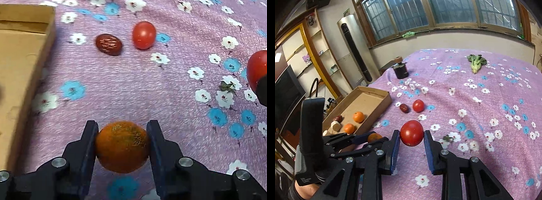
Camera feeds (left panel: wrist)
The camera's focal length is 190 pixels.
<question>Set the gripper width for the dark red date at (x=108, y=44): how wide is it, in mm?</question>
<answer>21 mm.</answer>
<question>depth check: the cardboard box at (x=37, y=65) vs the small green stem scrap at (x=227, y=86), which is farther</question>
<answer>The small green stem scrap.</answer>
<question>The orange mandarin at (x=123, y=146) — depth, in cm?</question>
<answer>9.9 cm.</answer>
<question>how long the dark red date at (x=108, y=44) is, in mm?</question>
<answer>32 mm.</answer>
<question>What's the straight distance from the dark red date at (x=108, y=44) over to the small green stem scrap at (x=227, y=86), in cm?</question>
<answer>14.2 cm.</answer>
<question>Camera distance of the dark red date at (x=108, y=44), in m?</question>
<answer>0.203 m.</answer>
